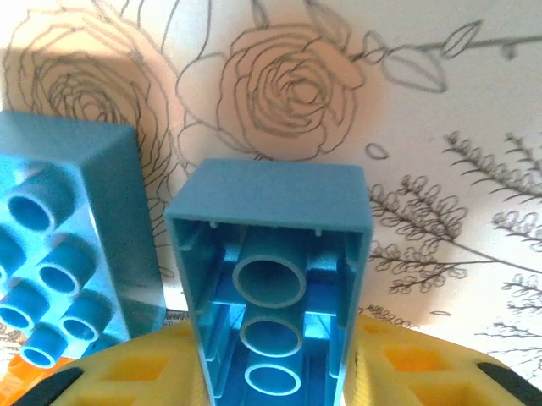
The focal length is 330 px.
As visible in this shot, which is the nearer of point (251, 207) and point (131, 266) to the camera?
point (251, 207)

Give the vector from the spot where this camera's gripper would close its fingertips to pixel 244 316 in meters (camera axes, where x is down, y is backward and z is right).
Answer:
(-0.011, 0.022, -0.007)

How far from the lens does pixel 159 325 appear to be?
10.1cm

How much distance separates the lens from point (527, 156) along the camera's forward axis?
0.201 ft

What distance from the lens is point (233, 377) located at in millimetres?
93

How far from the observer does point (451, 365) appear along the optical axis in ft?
0.21

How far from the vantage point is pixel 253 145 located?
6.9 cm

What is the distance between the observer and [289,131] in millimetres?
66

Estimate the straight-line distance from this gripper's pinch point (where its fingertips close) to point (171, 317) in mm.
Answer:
36

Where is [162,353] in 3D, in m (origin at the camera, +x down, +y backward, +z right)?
(0.032, -0.070, -0.024)

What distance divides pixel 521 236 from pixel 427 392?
0.04 m

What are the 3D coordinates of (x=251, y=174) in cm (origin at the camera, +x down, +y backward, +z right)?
(-0.5, -6.4, -0.4)

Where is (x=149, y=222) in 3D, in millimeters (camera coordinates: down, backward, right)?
(5, -83, -31)

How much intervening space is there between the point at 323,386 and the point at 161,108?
0.08 meters

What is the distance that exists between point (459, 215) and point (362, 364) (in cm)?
3.8

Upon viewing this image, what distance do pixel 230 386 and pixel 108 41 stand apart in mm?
89

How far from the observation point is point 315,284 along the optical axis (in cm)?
7.2

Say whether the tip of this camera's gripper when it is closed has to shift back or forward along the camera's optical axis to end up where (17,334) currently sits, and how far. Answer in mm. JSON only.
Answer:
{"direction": "forward", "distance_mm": 35}

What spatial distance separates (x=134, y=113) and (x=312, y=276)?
0.05m

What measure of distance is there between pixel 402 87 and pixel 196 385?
72 mm

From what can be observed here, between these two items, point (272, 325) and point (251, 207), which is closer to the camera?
point (251, 207)

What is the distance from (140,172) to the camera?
0.07m

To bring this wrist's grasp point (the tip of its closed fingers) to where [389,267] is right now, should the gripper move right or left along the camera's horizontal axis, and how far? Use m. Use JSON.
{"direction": "right", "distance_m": 0.027}

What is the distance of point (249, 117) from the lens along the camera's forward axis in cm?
6.6
